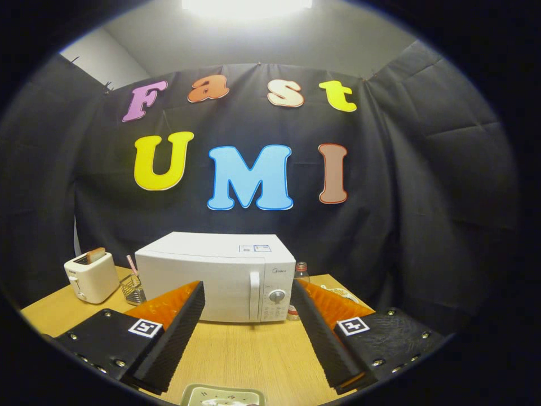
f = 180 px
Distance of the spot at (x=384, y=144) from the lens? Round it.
Approximately 75 centimeters.

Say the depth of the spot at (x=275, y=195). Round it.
Approximately 73 centimeters.

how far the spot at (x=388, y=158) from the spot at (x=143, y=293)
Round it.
Approximately 118 centimeters.

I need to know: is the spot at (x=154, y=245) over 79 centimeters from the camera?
Nope.

